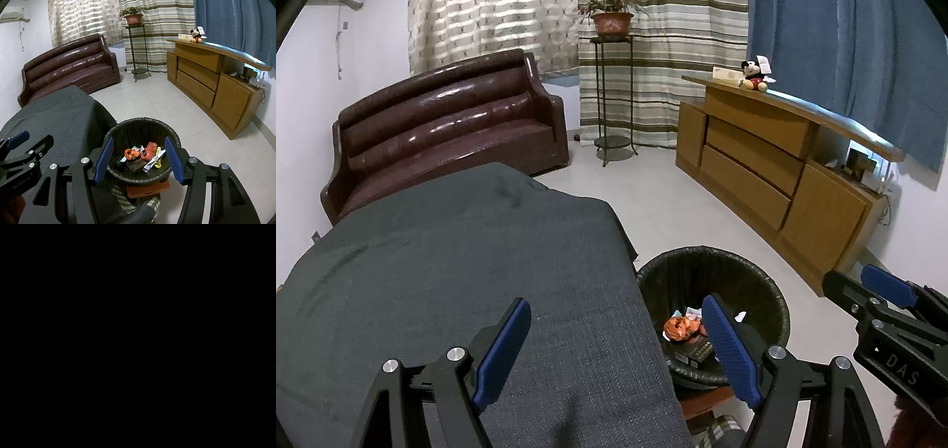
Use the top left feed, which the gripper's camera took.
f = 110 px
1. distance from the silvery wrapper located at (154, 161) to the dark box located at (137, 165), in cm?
5.6 cm
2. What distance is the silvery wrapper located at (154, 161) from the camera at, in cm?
34.7 cm
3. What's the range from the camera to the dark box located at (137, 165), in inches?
13.6 in
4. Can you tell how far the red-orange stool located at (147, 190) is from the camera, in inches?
14.8 in
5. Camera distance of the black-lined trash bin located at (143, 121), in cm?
41.1 cm
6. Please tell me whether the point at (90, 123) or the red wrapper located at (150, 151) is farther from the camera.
The red wrapper located at (150, 151)
